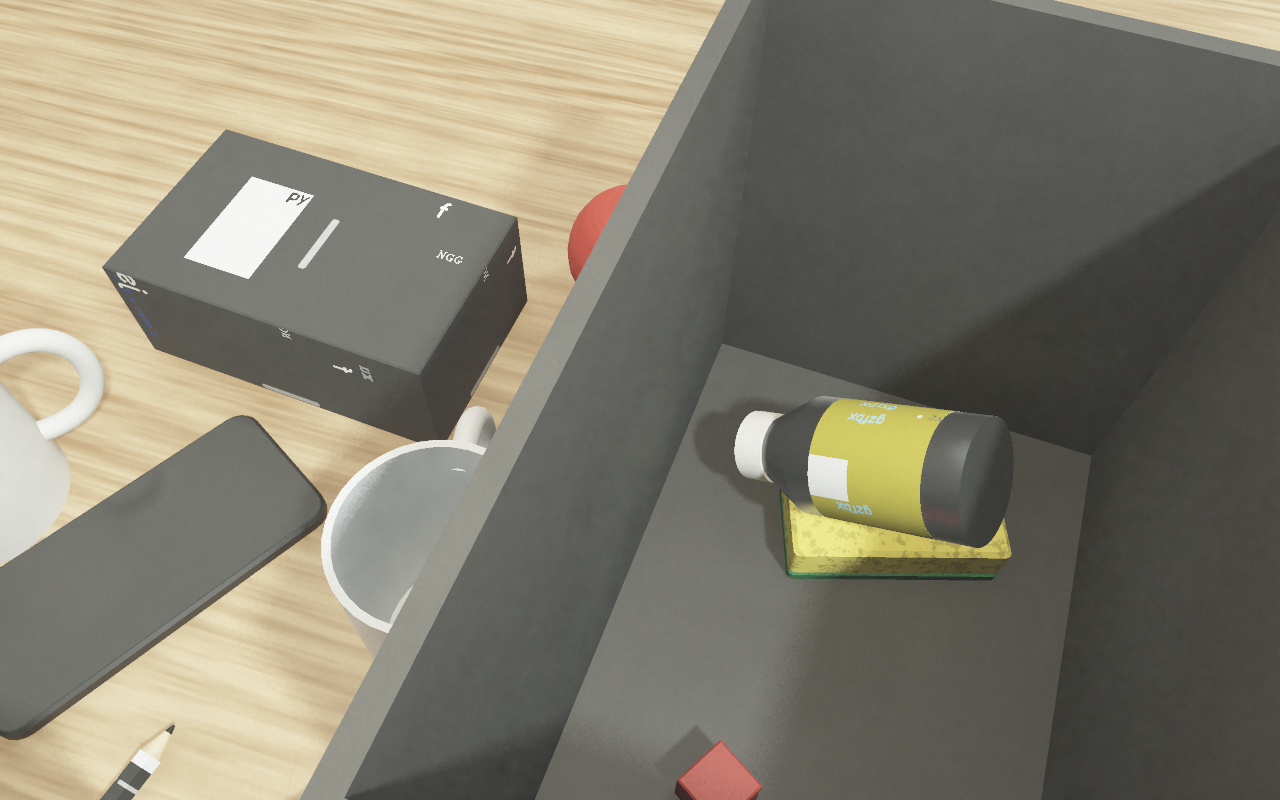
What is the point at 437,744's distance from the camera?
0.237 meters

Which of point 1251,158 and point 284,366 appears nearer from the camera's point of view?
point 1251,158

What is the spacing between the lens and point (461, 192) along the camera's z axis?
576mm

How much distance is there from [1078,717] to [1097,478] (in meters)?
0.122

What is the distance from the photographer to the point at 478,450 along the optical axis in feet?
1.198

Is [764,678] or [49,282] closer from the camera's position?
[764,678]

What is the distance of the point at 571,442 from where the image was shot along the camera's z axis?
27.2cm

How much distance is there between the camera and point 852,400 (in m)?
0.410

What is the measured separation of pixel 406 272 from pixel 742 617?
0.214 m

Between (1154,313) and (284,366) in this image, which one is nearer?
(1154,313)

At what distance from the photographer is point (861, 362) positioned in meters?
0.489

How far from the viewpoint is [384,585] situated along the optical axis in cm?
41.4

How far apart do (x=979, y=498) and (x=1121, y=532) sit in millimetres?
74

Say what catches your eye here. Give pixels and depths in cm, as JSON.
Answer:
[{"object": "bottle", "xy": [886, 465], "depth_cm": 37.7}, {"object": "box", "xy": [326, 284], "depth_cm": 45.5}]

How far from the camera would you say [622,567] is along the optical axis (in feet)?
1.400

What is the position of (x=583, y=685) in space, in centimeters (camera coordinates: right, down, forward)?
(-2.3, 11.8, 41.9)

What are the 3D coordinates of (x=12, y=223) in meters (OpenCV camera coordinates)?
(-0.345, -0.097, 0.558)

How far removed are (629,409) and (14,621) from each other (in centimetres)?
28.8
